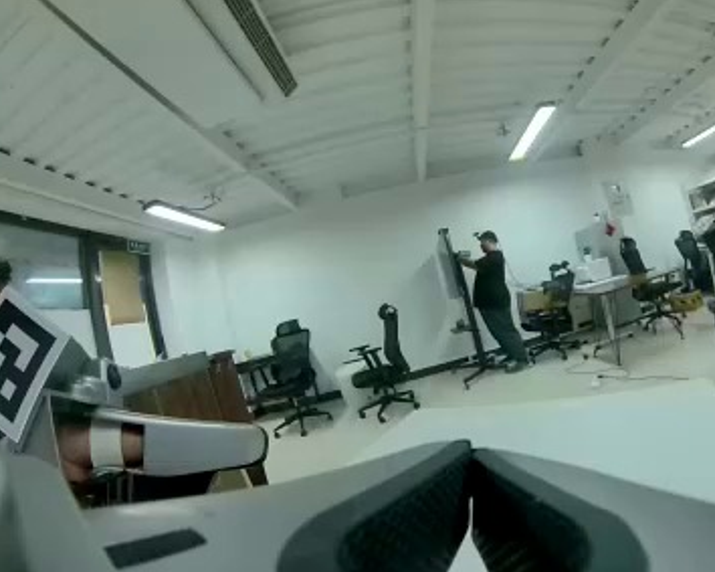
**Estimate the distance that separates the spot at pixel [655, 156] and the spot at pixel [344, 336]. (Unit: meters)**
Approximately 5.528 meters.

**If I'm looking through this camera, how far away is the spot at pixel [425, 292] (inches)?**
Around 156.9 inches.

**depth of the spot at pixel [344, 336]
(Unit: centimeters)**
About 418.4 centimeters from the camera.

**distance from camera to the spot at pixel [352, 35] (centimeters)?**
It's roughly 178.7 centimeters from the lens.

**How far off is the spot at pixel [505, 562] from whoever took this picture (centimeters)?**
Around 6.6 centimeters.

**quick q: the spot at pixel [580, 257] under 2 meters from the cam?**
No

